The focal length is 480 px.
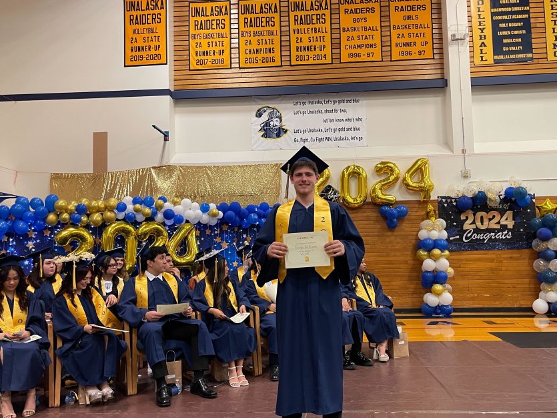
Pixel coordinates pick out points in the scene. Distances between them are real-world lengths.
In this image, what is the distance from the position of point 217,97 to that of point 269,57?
1535 mm

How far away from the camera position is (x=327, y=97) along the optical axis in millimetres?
10859

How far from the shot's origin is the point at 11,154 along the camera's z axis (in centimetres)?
1078

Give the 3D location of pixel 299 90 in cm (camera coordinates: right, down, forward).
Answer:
(48, -268, 1076)

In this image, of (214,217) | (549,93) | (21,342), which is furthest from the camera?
(549,93)

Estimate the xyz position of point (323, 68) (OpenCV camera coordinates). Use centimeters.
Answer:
(102, -321, 1086)

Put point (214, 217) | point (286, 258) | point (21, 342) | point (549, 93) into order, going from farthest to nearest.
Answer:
point (549, 93)
point (214, 217)
point (21, 342)
point (286, 258)

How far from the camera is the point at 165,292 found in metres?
4.98

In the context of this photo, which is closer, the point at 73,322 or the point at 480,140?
the point at 73,322

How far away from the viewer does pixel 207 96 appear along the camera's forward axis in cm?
1087

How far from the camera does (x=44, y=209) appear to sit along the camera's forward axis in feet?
27.8

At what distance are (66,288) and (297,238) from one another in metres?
2.65

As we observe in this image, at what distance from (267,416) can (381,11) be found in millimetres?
9747

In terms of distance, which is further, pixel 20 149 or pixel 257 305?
pixel 20 149

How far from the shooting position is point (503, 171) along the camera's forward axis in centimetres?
998

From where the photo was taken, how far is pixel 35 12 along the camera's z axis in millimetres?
11100

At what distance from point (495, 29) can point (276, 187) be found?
245 inches

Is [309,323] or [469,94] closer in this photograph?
[309,323]

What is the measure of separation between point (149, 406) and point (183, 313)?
971 millimetres

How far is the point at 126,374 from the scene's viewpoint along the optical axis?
4.57 metres

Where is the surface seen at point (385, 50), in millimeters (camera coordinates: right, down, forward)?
(2446, -3606, 10784)

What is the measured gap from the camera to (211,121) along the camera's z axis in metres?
11.0

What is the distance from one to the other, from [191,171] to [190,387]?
5656mm
